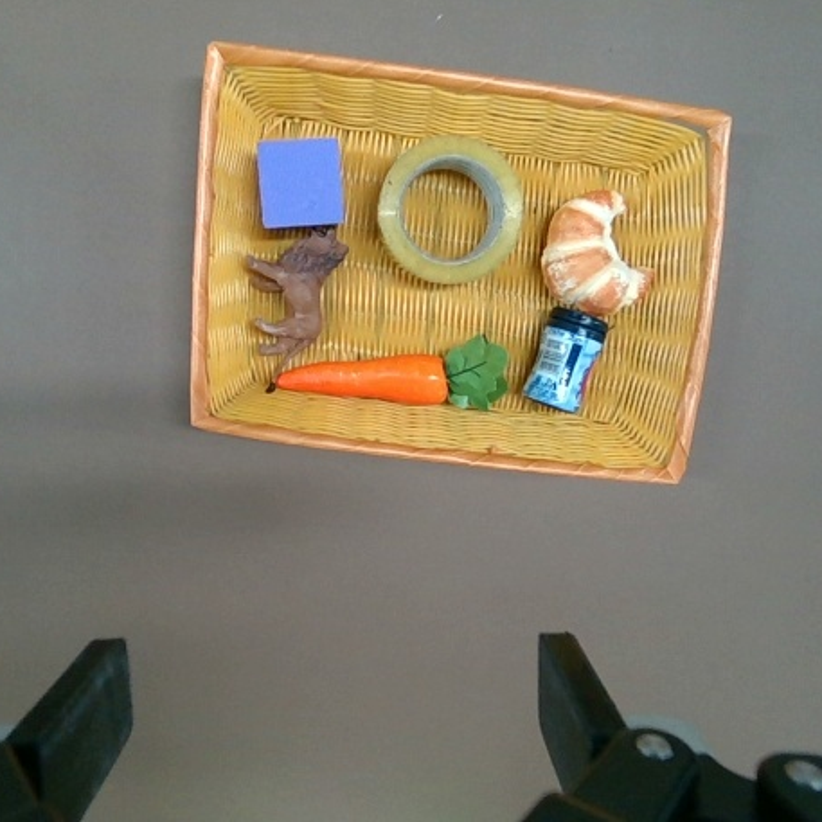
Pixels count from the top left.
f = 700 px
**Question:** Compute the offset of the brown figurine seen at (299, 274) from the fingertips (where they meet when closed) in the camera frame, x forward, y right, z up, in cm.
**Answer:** (38.6, -5.4, 15.4)

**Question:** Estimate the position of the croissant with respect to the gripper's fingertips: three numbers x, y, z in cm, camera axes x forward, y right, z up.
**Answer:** (38.0, 17.4, 14.7)

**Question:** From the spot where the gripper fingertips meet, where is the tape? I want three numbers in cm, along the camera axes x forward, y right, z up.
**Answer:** (35.8, 7.9, 23.7)

